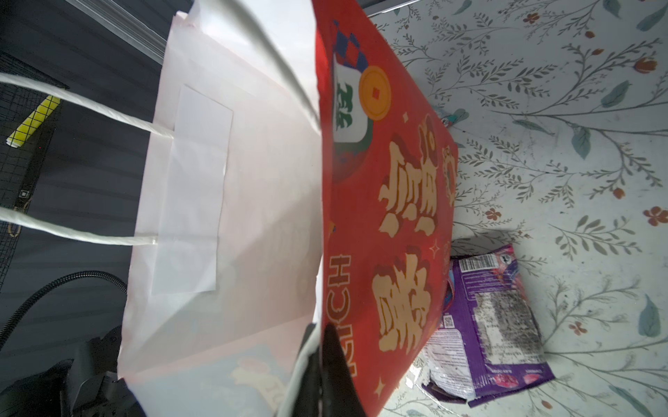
- Tell me how far into the scene the spot at (467, 300) sits, measured from the camera. No need to be exact.
- ~0.25 metres
- In this image, which is closer: the spot at (325, 128) or the spot at (179, 122)?
- the spot at (325, 128)
- Camera distance of the spot at (525, 337)? No need to be exact.
- ~0.22 metres
- How far does the spot at (340, 215) lie from the point of view of this shot? No need to be exact.
- ~0.08 metres
- Give the 3D distance separating the spot at (340, 215) and the spot at (467, 300). No need to be exact.
- ~0.24 metres
- How far away does the spot at (440, 100) sit from the point where this was shot? No need to be exact.
- ~0.35 metres
